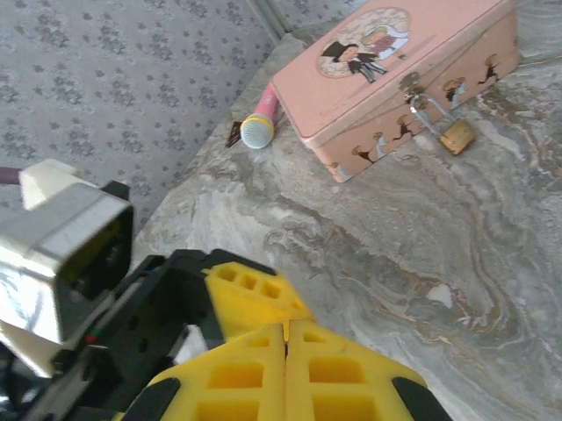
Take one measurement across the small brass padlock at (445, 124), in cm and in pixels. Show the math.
True size ≈ 7.4 cm
Endpoints: (415, 95), (467, 146)
Size in pixels = √((467 - 415)² + (146 - 95)²) = 73 px
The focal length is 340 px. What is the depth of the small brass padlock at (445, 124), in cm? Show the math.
Depth = focal length × true size / size in pixels = 340 × 7.4 / 73 = 34.5 cm
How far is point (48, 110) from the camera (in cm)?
54.6
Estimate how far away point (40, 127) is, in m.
0.544
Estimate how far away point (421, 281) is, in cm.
30.7
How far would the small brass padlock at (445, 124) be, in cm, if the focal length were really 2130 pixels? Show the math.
Depth = focal length × true size / size in pixels = 2130 × 7.4 / 73 = 215.9 cm
